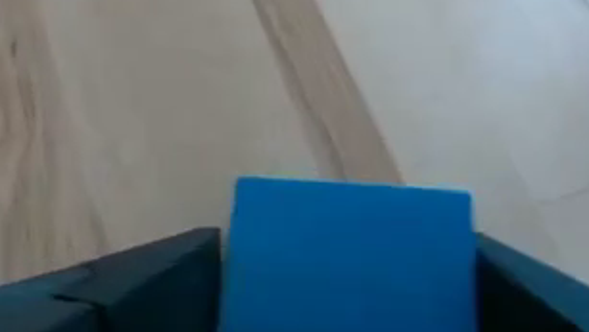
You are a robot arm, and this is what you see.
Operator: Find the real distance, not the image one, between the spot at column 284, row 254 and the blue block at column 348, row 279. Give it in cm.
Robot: 1.0 centimetres
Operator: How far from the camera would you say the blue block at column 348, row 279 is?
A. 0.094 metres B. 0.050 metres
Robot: A.
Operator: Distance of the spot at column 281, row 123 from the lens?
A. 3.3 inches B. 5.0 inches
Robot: B.
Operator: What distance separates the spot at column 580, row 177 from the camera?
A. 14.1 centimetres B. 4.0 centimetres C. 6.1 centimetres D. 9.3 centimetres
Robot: A.
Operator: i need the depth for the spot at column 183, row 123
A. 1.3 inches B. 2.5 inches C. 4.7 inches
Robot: C.
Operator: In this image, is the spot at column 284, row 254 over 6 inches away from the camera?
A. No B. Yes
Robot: A.
